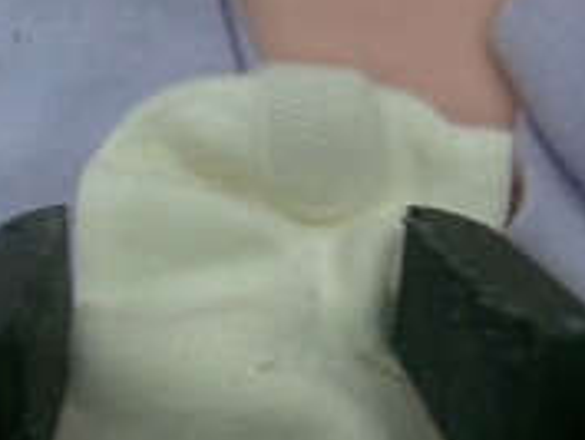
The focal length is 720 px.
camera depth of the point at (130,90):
5 in
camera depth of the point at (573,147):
5 in
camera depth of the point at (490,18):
5 in
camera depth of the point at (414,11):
6 in
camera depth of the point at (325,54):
5 in
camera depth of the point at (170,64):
5 in
